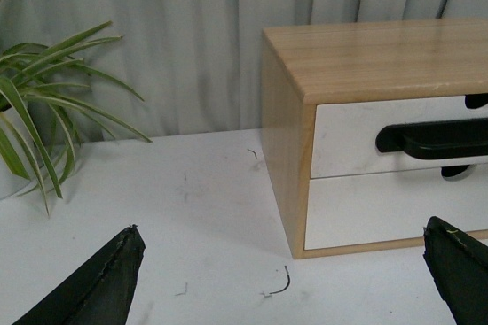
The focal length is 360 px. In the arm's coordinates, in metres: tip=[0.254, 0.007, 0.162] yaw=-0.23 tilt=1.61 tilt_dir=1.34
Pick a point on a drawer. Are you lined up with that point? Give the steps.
Drawer: pixel (347, 137)
Spot straight below the gripper: below the image
Offset right in the image ≈ 0.092 m
Offset up in the image ≈ 0.214 m
Image right, in the arm's axes = (cos(yaw), sin(yaw)) = (cos(-0.23), sin(-0.23)) = (0.974, -0.228)
Image up, in the arm's axes = (-sin(yaw), cos(yaw)) = (0.228, 0.974)
Move = offset right · image right + offset up · image up = 0.092 · (0.974, -0.228) + 0.214 · (0.228, 0.974) = (0.138, 0.187) m
New position = tip + move = (0.254, 0.007) + (0.138, 0.187) = (0.392, 0.194) m
Length of the move = √(0.138² + 0.187²) = 0.232 m
Lined up (within 0.02 m)? 0.232 ≥ 0.02, so no
